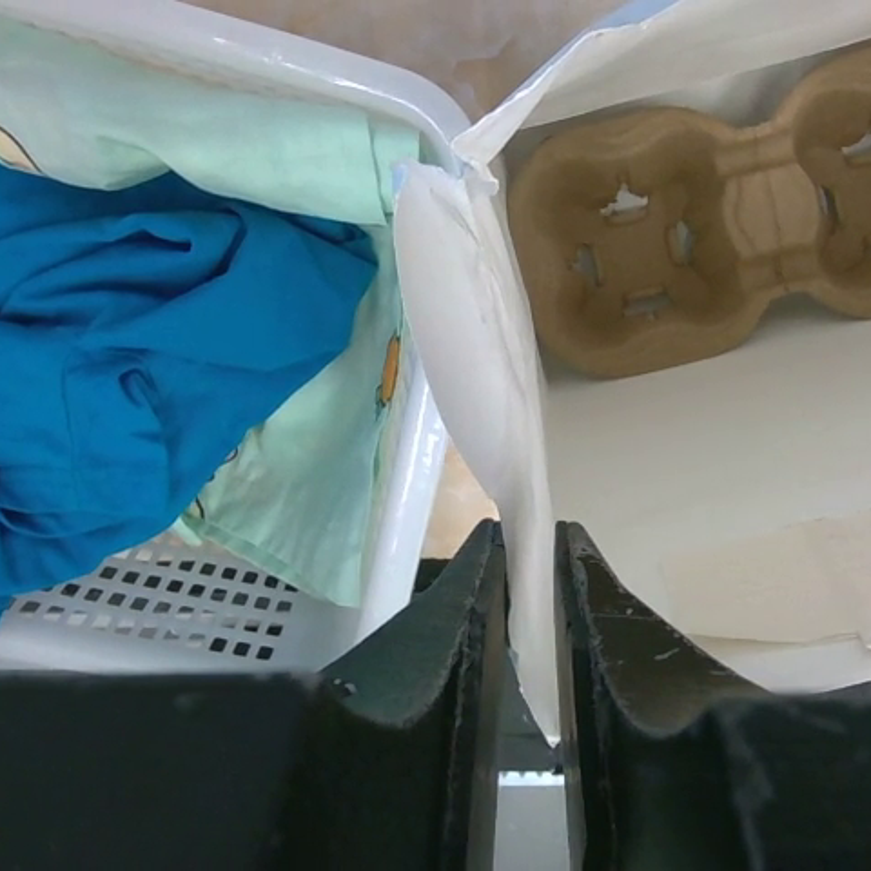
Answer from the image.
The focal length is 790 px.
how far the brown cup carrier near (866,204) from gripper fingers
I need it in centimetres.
20.2

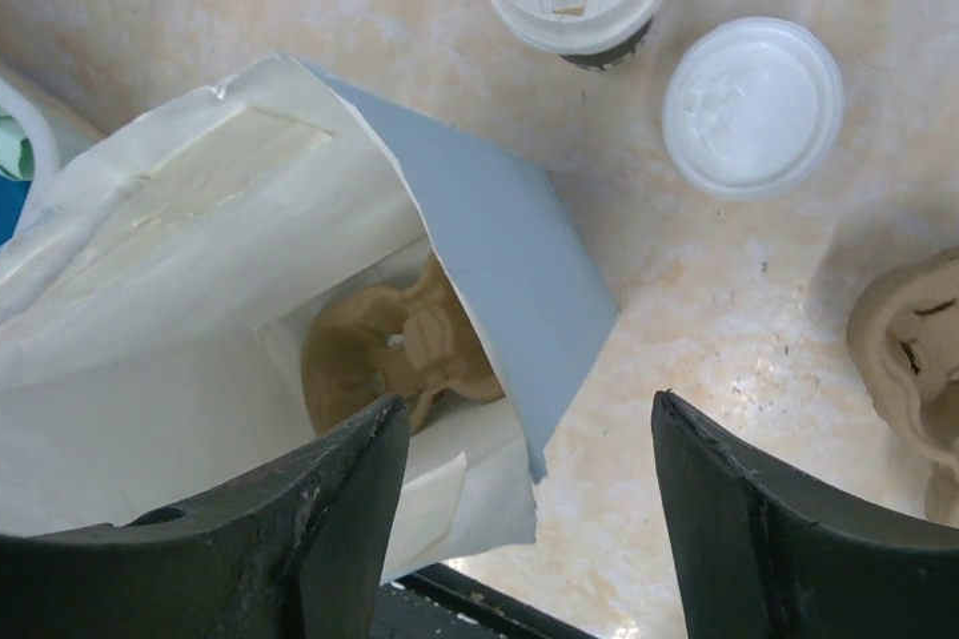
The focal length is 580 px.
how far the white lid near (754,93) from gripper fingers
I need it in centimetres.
24.4

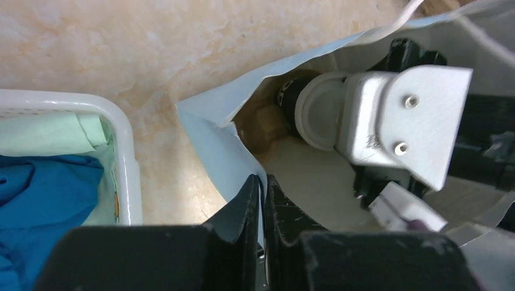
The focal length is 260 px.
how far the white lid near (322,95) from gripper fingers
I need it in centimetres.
14.2

